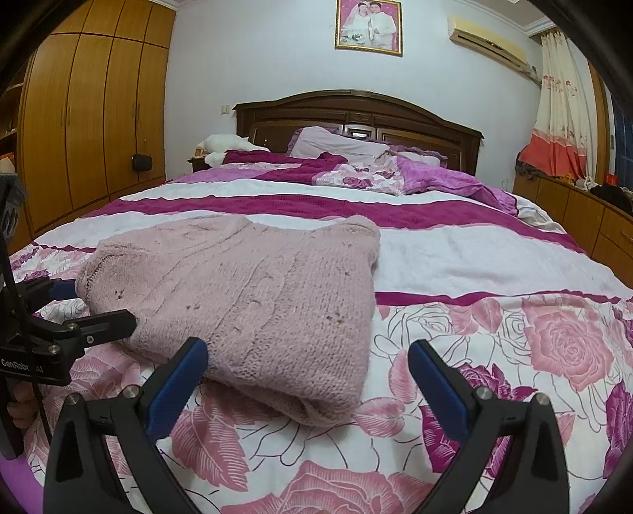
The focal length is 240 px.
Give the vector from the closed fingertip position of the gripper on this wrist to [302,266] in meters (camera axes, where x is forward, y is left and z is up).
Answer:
(0.028, 0.002, 0.039)

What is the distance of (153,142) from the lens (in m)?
1.837

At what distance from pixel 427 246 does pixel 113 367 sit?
1.239ft

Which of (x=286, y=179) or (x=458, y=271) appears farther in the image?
(x=286, y=179)

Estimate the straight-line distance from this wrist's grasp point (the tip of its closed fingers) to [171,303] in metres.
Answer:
0.089

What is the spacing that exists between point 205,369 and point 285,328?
43mm

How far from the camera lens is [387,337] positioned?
164 mm

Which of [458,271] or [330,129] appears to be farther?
[330,129]

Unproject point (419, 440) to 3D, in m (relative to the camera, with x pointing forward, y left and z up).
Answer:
(0.094, -0.060, -0.089)

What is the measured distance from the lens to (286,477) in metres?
0.081

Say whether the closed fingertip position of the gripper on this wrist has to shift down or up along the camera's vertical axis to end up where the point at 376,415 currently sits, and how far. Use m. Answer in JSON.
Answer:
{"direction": "down", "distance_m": 0.041}

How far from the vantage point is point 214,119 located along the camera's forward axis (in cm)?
182.6

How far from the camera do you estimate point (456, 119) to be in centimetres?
141.8

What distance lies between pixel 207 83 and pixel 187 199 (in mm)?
1981

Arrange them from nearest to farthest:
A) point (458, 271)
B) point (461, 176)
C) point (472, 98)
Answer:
point (458, 271) → point (461, 176) → point (472, 98)

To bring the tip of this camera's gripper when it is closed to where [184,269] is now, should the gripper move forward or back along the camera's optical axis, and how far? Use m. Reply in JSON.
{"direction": "forward", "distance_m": 0.044}

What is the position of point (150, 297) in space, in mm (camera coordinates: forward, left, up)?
(148, 110, -19)

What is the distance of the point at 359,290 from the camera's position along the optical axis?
144mm

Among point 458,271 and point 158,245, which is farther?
point 458,271

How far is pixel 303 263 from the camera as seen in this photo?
0.162m

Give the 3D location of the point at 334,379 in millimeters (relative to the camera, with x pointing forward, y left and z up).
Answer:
(92, -12, -44)

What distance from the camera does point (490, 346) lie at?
0.148m

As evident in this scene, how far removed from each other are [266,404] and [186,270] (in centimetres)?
11.6

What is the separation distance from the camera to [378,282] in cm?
23.5

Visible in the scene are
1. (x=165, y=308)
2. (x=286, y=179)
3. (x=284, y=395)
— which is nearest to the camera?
(x=284, y=395)

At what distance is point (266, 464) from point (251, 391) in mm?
41

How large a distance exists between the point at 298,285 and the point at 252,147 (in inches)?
72.39
